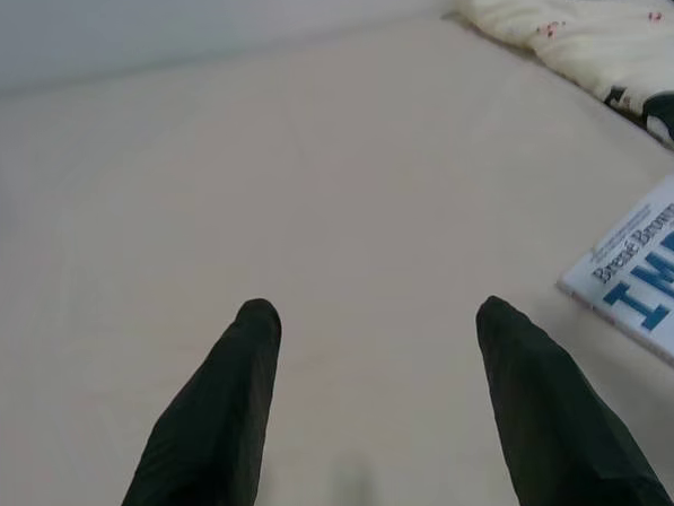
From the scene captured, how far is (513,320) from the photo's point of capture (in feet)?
0.30

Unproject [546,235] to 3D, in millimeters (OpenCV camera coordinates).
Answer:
(179, -15, 389)

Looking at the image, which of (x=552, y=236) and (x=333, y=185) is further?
(x=333, y=185)

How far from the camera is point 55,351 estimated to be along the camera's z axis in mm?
365

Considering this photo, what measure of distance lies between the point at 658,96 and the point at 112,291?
0.56 meters

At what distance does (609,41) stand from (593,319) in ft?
1.30

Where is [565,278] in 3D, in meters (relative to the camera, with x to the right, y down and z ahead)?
(0.176, 0.020, 0.353)

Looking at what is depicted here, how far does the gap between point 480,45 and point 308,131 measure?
1.082 ft

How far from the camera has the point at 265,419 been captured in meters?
0.09

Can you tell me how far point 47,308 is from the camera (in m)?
0.40

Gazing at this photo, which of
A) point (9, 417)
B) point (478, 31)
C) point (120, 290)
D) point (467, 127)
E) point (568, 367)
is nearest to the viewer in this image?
point (568, 367)

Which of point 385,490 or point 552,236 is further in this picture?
point 552,236

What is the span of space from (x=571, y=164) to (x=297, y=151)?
0.29 m

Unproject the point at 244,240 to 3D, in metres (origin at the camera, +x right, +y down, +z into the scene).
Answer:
(-0.087, -0.012, 0.435)

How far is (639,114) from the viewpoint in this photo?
0.48 meters

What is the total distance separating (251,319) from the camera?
0.305 ft

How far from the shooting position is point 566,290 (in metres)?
0.35

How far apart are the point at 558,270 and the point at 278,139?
1.131 ft

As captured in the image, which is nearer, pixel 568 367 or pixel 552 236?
pixel 568 367

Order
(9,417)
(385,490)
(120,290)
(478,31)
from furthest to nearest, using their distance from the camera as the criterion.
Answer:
(478,31), (120,290), (9,417), (385,490)

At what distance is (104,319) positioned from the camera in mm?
383

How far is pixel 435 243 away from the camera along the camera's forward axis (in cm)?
40.3

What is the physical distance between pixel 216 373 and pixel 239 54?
2.601 feet
